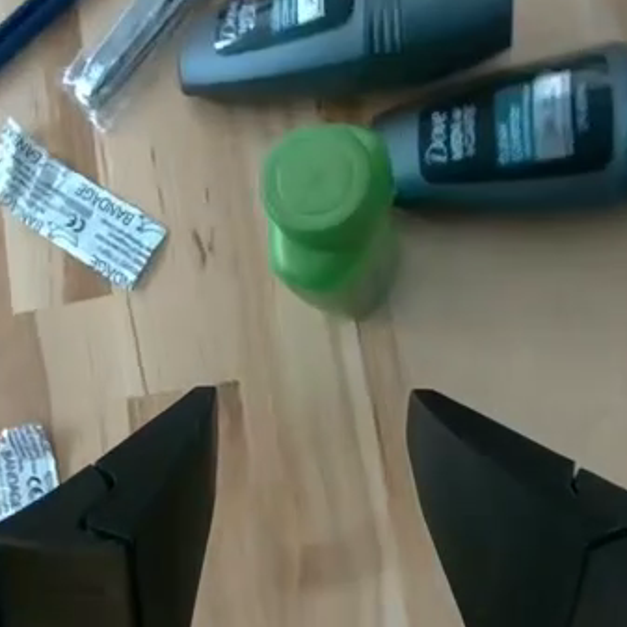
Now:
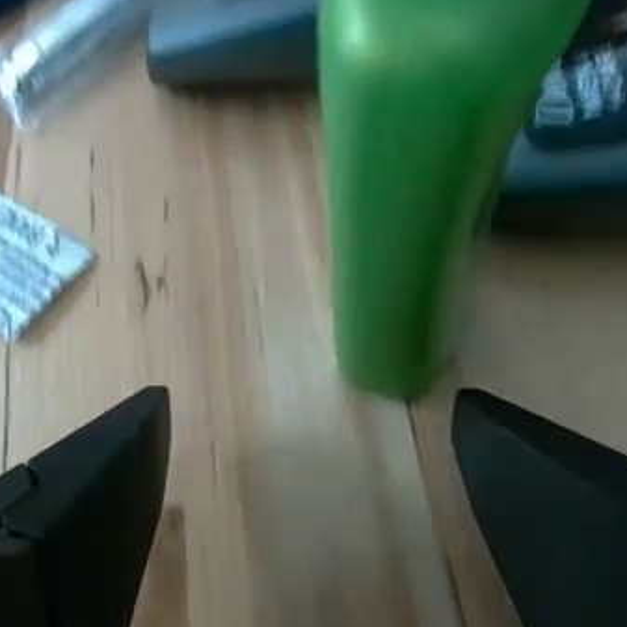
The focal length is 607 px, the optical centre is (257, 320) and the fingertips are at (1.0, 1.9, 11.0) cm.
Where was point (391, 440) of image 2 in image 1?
[346, 342]
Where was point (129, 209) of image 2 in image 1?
[183, 193]
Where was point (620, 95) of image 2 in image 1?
[470, 151]
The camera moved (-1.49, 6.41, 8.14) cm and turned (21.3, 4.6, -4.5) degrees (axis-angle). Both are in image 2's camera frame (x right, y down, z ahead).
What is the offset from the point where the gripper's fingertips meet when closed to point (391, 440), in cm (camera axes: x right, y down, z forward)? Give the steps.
Match in image 1: (346, 342)
Lens distortion: small
Without the rotation = (346, 342) rotated by (-21.3, -4.6, 4.5) degrees = (290, 587)
Parallax in y = 587 − 440 = 147 px
Pixels from centre = 587 − 320 = 267 px
Depth = (focal length × move down − pixels from centre × move ahead) / parallax = (607 × 6.41 − 267 × 8.14) / 147 = (3890.87 − 2173.38) / 147 = 1717.49 / 147 = 11.7 cm
Right of the camera = (x − centre x) × depth / focal length = (391 − 257) × 11.7 / 607 = 2.6 cm
Down from the camera = (y − centre y) × depth / focal length = (440 − 320) × 11.7 / 607 = 2.3 cm
Offset = (right, down, depth) − fingertips = (2.6, 2.3, 11.7) − (1.0, 1.9, 11.0) = (1.6, 0.4, 0.7) cm
Would the fingertips close on that exact spot? maybe
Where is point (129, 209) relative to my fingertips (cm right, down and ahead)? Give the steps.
Match in image 1: (183, 193)
Lens distortion: small
Without the rotation = (183, 193) rotated by (-21.3, -4.6, 4.5) degrees = (135, 414)
Parallax in y = 414 − 209 = 205 px
Pixels from centre = 414 − 320 = 94 px
Depth = (focal length × move down − pixels from centre × move ahead) / parallax = (607 × 6.41 − 94 × 8.14) / 205 = (3890.87 − 765.16) / 205 = 3125.71 / 205 = 15.2 cm
Right of the camera = (x − centre x) × depth / focal length = (129 − 257) × 15.2 / 607 = -3.2 cm
Down from the camera = (y − centre y) × depth / focal length = (209 − 320) × 15.2 / 607 = -2.8 cm
Offset = (right, down, depth) − fingertips = (-3.2, -2.8, 15.2) − (1.0, 1.9, 11.0) = (-4.2, -4.7, 4.2) cm
Would the fingertips close on that exact spot? no
